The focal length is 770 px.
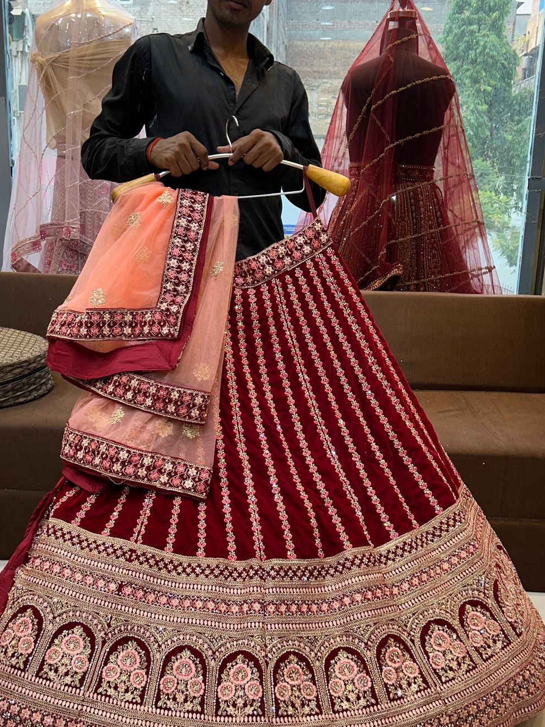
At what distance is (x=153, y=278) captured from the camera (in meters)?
1.42

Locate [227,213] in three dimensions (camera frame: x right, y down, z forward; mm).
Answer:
(-88, -290, 1483)

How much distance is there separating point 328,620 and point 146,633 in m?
0.30

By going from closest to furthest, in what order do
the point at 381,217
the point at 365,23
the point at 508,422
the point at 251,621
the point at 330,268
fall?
the point at 251,621, the point at 330,268, the point at 508,422, the point at 381,217, the point at 365,23

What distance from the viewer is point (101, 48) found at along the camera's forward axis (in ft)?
9.74

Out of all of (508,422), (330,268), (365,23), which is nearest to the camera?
(330,268)

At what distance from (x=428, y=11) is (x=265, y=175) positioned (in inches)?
93.7

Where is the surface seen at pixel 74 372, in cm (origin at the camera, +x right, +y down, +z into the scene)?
(-37, 2, 140)

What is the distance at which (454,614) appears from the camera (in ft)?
4.43

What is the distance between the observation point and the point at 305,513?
136 cm

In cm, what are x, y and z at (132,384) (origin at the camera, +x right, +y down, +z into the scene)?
(-26, 4, 140)

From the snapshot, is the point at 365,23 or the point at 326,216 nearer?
the point at 326,216

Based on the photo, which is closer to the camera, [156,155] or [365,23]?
[156,155]

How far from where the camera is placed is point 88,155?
1.56 meters

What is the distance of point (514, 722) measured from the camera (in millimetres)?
1334

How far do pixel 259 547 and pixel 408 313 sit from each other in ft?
4.40

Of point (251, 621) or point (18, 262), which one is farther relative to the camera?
point (18, 262)

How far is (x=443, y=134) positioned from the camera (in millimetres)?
2842

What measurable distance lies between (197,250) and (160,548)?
0.55 metres

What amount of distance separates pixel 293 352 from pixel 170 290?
0.96ft

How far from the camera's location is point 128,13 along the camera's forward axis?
336cm

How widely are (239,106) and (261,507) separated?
2.67 ft

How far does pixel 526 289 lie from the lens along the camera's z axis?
12.4 feet
